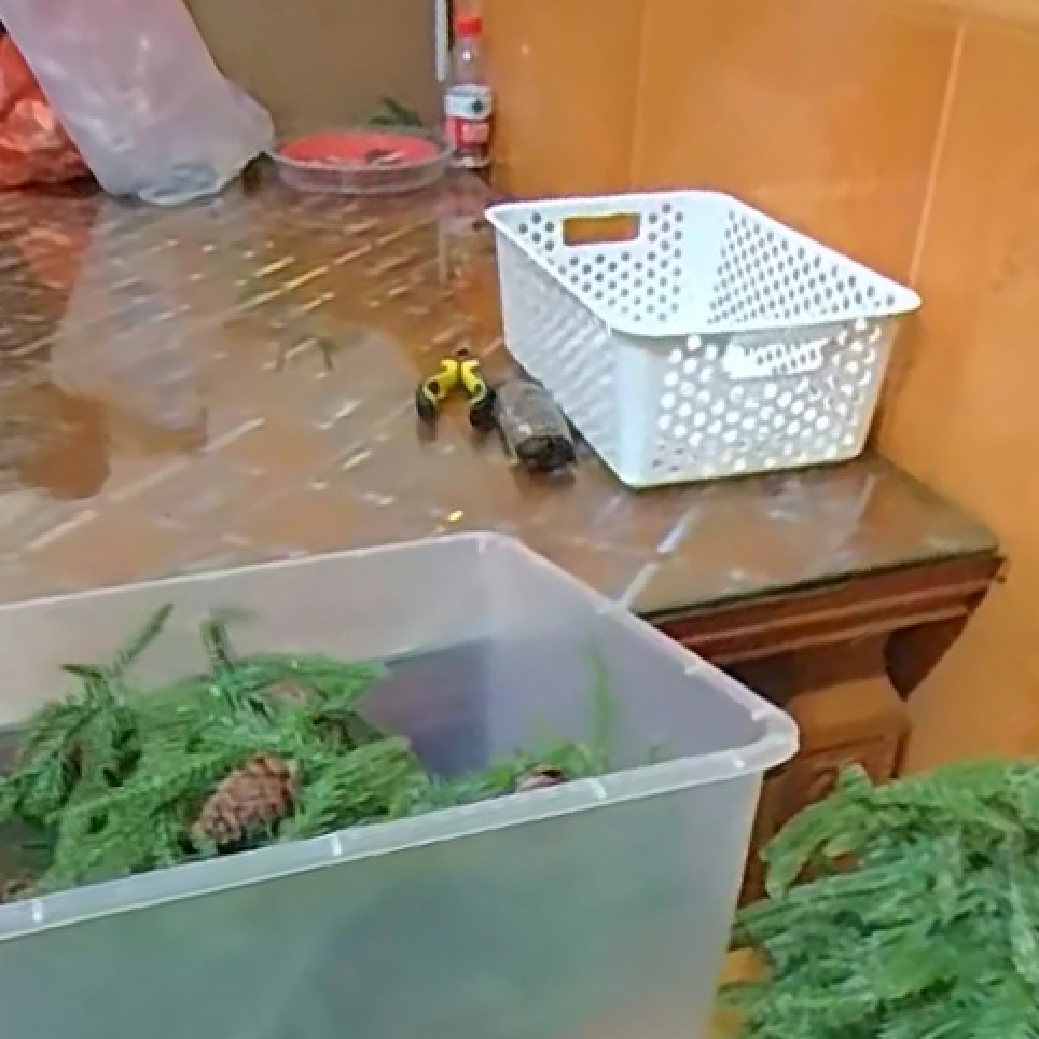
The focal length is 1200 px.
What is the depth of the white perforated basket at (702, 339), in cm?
89.2
